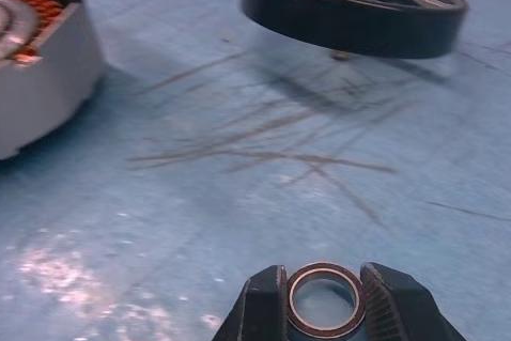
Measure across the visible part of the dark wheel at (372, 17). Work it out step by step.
Real size ≈ 7.5 cm
Opposite edges: (248, 17), (464, 17)
Size in the image = 464 - 248 = 216 px
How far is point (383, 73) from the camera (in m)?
0.170
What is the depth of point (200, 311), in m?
0.110
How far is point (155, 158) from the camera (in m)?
0.141
